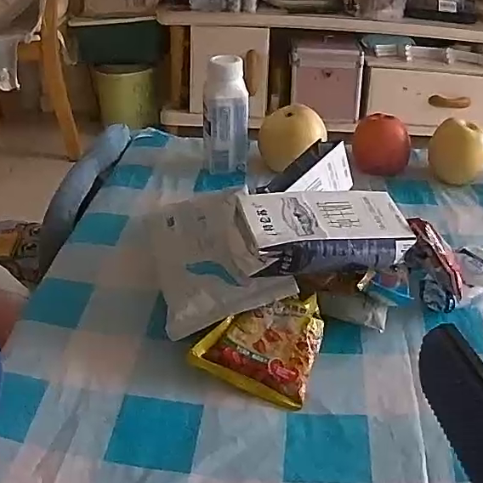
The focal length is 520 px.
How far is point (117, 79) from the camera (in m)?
1.68
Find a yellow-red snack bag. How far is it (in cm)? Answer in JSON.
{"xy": [264, 352], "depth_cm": 34.5}
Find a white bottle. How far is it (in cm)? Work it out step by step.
Pixel: (228, 113)
Edge pixels: (226, 54), (226, 174)
Span in the image = 174 - 54 = 120 px
True span ≈ 14.2 cm
Depth = focal length × true span / span in the image = 520 × 14.2 / 120 = 61.5 cm
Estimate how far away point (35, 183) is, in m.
1.55
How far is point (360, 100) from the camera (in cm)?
157.0
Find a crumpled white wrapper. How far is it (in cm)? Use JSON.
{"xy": [481, 271], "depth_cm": 41.4}
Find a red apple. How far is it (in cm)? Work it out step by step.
Pixel: (381, 143)
Edge pixels: (381, 112), (381, 177)
Span in the image = 177 - 112 = 65 px
True span ≈ 7.8 cm
Depth = focal length × true span / span in the image = 520 × 7.8 / 65 = 62.4 cm
